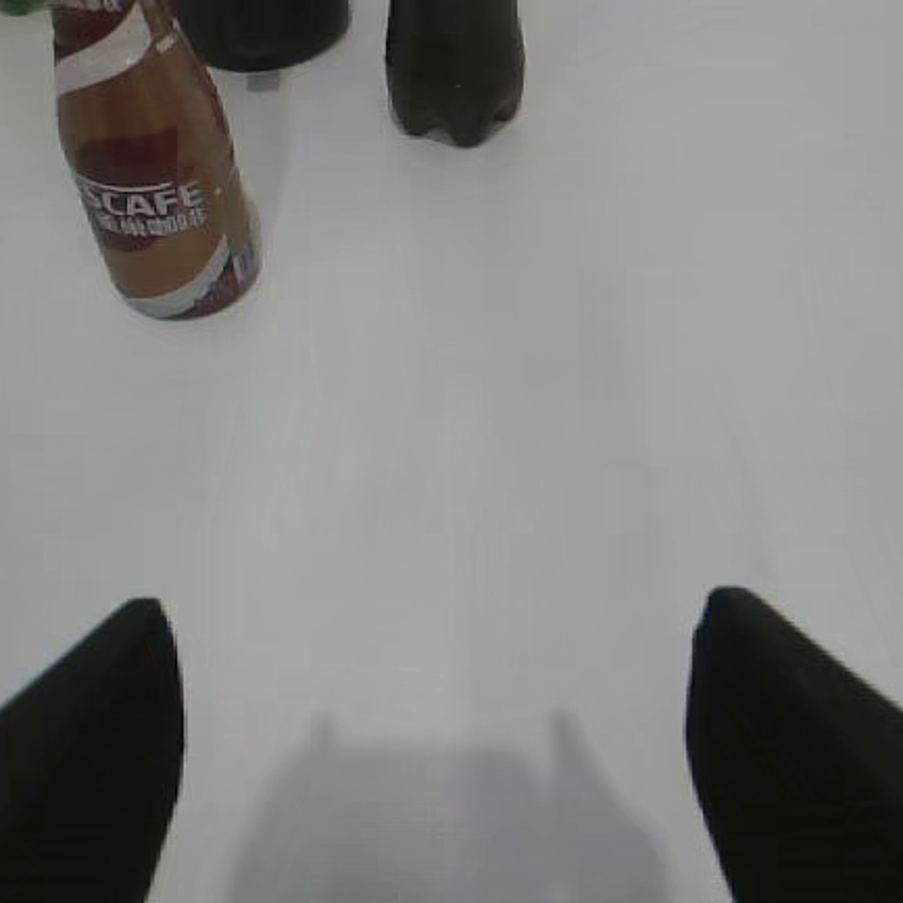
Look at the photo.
[request] Assuming the axes x right, y down, z forward, what is the location of the cola bottle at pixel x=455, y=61 in mm relative to the camera?
[reply] [3, -151, 388]
